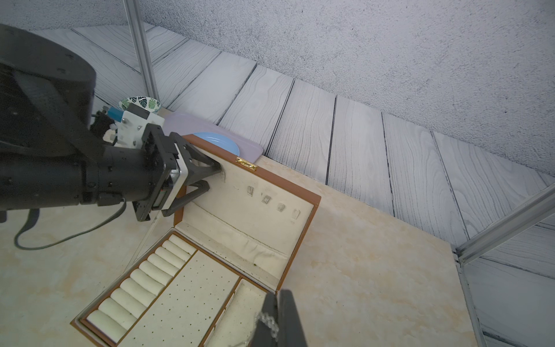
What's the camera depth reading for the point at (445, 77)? around 499 mm
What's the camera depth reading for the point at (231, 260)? around 340 mm
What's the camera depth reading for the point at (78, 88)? around 130 mm
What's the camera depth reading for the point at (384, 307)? around 397 mm
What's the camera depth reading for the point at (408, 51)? around 488 mm
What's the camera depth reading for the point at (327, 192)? around 590 mm
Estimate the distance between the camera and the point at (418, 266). around 479 mm
